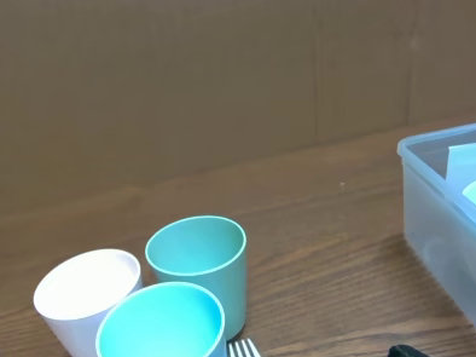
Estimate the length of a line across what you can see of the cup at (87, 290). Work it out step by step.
Physical size ≈ 7.7 cm
Opposite edges: (69, 353), (99, 249)
Size in pixels = √((99 - 69)² + (353 - 249)²) = 108 px
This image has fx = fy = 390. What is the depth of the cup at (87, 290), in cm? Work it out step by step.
Distance = focal length · physical size / size in pixels = 390 · 7.7 / 108 = 27.8 cm
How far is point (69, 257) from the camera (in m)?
0.472
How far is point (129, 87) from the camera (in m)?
0.543
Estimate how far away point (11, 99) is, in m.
0.533
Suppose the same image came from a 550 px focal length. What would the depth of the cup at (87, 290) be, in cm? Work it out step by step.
Distance = focal length · physical size / size in pixels = 550 · 7.7 / 108 = 39.2 cm
